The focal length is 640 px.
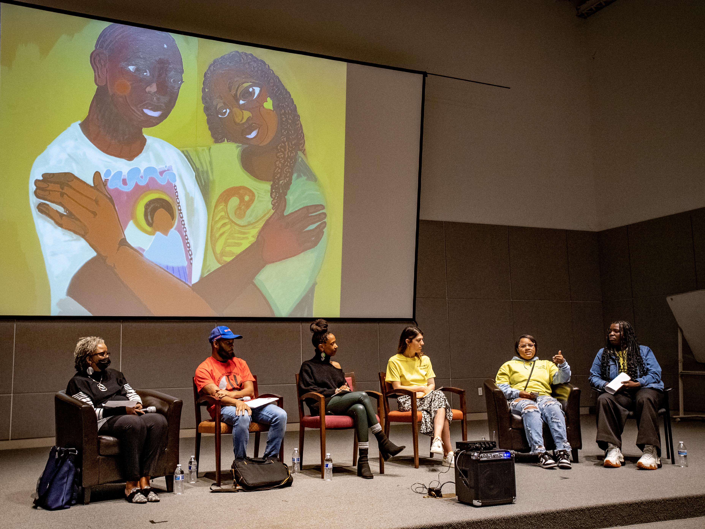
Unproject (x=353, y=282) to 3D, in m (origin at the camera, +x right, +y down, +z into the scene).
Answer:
(0.01, 0.18, 6.41)

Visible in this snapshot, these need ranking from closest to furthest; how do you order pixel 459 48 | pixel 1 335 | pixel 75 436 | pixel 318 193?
pixel 75 436, pixel 1 335, pixel 318 193, pixel 459 48

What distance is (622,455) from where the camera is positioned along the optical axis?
13.6ft

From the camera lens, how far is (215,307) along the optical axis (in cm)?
581

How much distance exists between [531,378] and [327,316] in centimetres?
234

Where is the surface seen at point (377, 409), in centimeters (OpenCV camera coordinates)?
(23, 131, 576)

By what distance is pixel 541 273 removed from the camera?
7.61m

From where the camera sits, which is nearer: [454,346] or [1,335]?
[1,335]

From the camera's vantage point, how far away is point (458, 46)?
24.5ft

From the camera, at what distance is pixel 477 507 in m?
3.17

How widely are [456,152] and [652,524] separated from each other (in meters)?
4.93

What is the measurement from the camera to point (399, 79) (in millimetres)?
6707

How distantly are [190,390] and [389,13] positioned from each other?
4.57 metres

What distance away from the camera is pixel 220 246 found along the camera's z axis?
5.83 meters

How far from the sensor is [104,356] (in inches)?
141

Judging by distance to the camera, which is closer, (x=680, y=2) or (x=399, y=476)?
(x=399, y=476)

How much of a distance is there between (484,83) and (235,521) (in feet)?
19.9

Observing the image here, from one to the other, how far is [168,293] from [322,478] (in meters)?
2.48

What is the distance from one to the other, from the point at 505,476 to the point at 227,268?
3.41 metres

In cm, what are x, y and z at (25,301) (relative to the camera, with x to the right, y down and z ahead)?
(-268, 30, 523)

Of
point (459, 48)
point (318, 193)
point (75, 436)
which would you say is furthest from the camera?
point (459, 48)

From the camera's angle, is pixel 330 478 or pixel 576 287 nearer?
pixel 330 478

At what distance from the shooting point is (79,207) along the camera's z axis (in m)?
5.31
